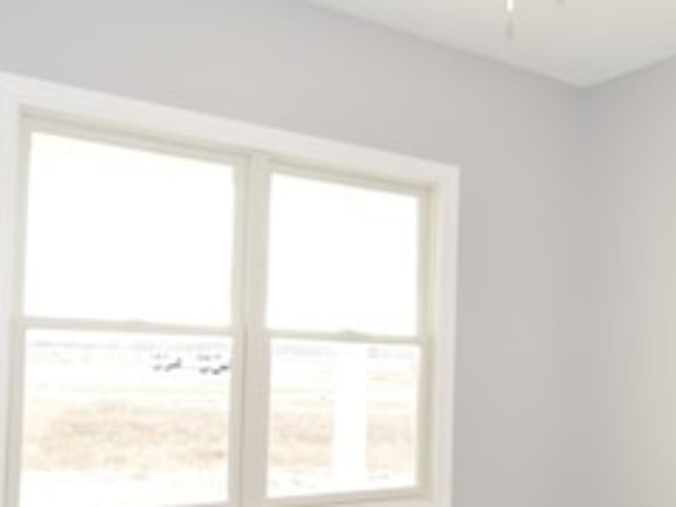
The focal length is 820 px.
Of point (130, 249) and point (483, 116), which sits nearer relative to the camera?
point (130, 249)

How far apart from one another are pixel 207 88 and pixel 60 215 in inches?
30.3

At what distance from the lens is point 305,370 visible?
12.2 ft

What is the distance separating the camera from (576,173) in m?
4.52

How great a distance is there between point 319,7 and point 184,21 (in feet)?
2.11

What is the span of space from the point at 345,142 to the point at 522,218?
1118 millimetres

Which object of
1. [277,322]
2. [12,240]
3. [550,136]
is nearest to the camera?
[12,240]

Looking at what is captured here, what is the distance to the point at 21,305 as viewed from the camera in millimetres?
3134

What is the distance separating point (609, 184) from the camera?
14.3 ft

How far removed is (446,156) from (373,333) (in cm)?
96

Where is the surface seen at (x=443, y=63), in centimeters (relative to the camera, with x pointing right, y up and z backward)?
(55, 94, -415)

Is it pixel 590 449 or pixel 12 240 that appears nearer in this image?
pixel 12 240

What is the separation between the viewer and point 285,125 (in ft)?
12.1

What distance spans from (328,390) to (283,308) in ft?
1.46

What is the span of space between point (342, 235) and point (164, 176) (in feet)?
2.81

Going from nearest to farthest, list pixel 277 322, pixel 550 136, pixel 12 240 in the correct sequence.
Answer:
pixel 12 240 → pixel 277 322 → pixel 550 136

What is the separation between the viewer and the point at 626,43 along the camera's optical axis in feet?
13.0

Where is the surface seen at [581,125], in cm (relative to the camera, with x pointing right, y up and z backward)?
(140, 72, -458)

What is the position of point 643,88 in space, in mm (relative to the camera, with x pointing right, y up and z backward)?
(1633, 869, -4235)

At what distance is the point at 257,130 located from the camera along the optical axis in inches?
142

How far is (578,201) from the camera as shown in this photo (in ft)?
14.8

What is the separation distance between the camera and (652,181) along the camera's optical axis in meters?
4.10
